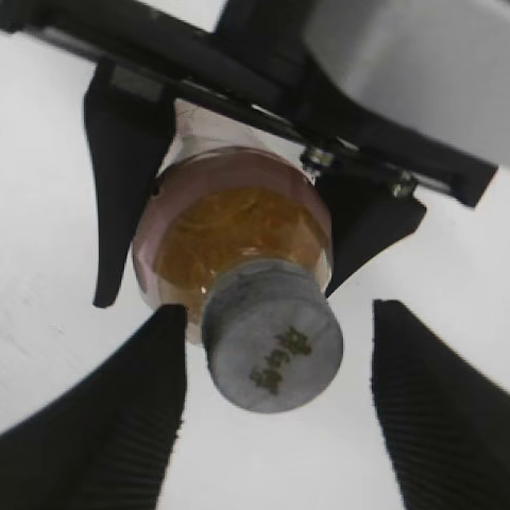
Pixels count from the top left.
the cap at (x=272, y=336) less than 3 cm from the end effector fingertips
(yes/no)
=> Yes
